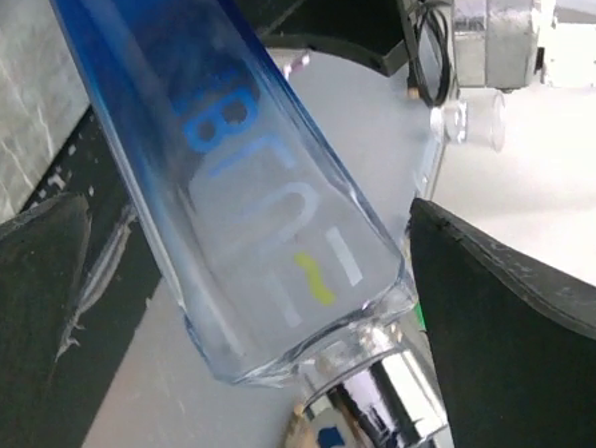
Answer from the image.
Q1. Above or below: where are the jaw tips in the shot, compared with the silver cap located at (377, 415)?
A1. above

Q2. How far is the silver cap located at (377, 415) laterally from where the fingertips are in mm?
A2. 32 right

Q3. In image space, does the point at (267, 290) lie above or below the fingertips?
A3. below

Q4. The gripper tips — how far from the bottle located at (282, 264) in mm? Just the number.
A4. 18

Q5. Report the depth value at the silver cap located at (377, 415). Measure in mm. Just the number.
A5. 140

